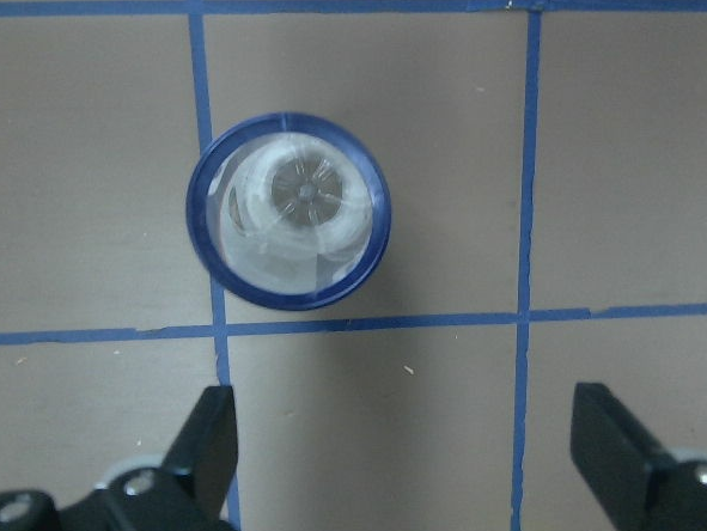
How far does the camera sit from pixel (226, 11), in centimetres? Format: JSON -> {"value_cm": 39}
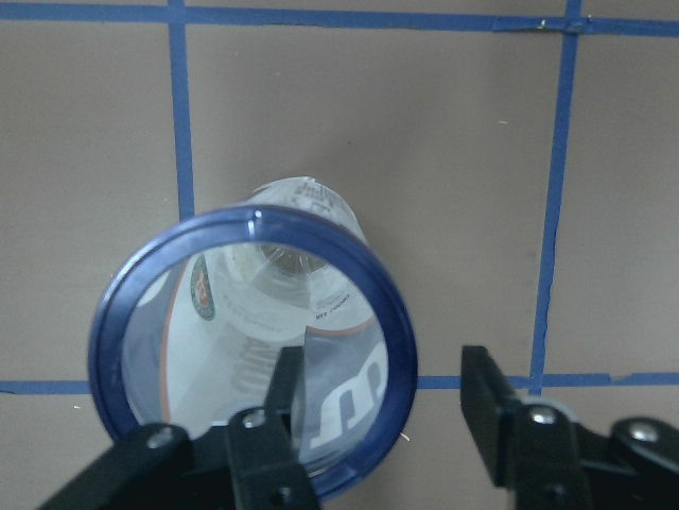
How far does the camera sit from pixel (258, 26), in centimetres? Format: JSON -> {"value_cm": 30}
